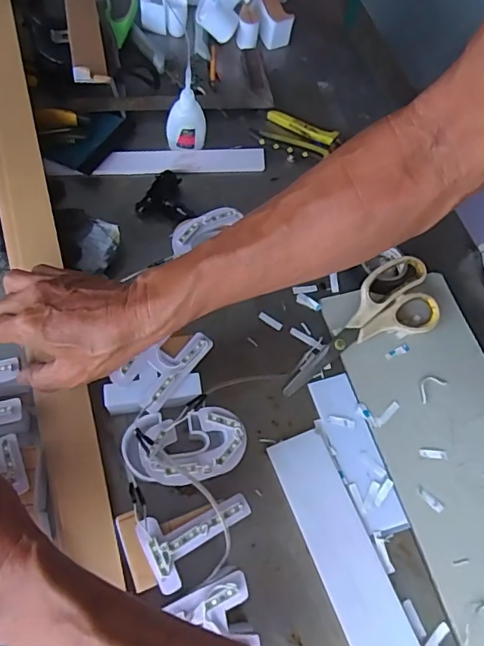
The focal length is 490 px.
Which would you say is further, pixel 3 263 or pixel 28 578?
pixel 3 263

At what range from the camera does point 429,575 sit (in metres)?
0.442

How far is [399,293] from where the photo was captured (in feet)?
1.670

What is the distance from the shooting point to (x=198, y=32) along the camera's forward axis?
63.2 cm

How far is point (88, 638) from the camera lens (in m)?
0.260

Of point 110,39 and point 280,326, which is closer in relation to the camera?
point 280,326

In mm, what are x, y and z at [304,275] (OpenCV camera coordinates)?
(44, -37, 362)

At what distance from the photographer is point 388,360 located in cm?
50.2

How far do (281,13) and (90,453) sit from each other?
0.671m

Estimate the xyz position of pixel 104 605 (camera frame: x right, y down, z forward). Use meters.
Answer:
(-0.076, 0.149, 0.278)

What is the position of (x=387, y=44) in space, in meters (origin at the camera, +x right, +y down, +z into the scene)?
(0.522, -1.019, 1.754)

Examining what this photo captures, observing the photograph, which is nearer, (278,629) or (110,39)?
(278,629)

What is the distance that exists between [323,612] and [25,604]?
24.4cm

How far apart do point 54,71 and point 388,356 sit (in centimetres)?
50.7

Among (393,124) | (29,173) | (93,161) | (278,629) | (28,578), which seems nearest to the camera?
(28,578)

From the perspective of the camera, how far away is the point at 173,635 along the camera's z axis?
269 millimetres

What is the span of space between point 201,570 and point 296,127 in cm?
48.1

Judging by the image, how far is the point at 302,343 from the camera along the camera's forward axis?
50.1 centimetres

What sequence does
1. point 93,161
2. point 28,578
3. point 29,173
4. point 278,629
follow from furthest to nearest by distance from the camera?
point 93,161 → point 29,173 → point 278,629 → point 28,578

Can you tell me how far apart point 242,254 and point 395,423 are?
0.237m

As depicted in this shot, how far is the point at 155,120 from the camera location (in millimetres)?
571

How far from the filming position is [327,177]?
13.33 inches

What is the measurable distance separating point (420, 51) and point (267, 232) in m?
1.892
